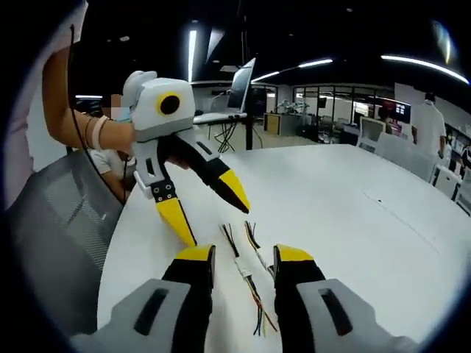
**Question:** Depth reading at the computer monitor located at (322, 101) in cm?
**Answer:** approximately 384.4 centimetres

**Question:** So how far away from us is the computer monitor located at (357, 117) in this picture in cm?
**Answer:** approximately 334.0 centimetres

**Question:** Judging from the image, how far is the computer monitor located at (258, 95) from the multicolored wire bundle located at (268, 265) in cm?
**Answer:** approximately 613.9 centimetres

